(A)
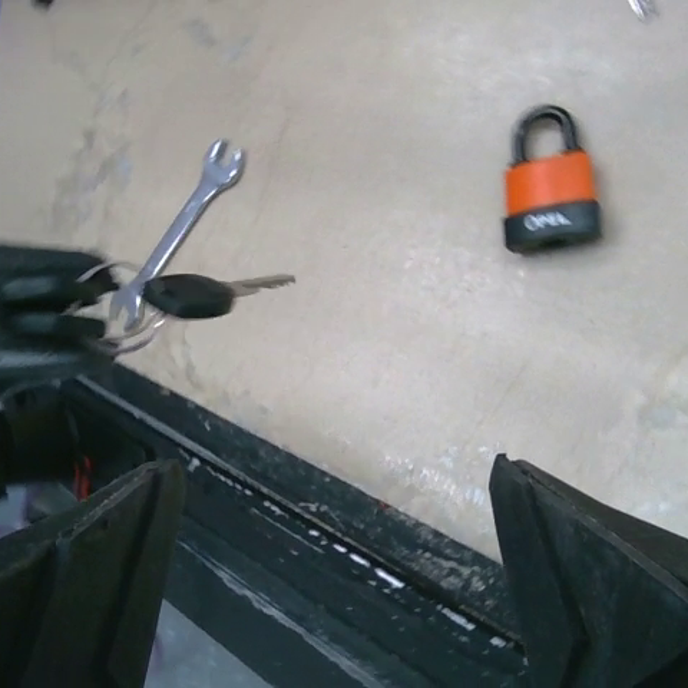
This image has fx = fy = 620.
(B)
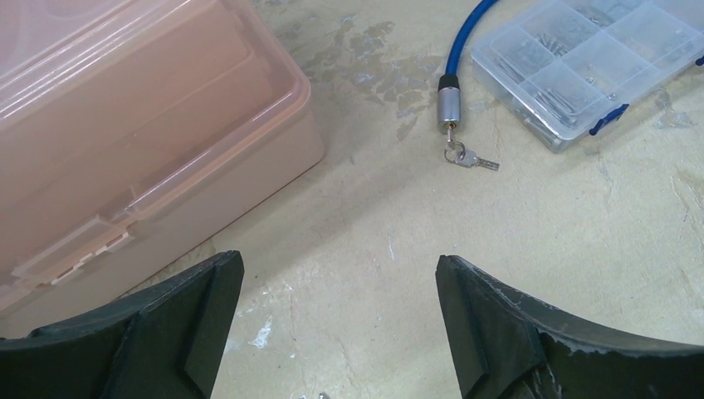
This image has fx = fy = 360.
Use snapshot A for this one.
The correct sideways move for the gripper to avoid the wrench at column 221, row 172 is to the right.
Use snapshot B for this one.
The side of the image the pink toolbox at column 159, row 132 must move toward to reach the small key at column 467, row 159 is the right.
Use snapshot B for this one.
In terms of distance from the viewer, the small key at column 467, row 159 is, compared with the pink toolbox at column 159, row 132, farther.
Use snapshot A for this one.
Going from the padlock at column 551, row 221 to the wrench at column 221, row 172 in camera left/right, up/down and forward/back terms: 18.7 centimetres left, 6.4 centimetres up and 14.0 centimetres forward.
